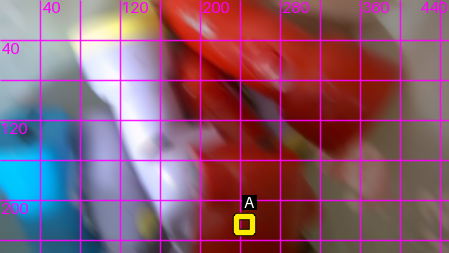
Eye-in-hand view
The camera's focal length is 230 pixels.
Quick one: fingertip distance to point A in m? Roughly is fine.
0.04

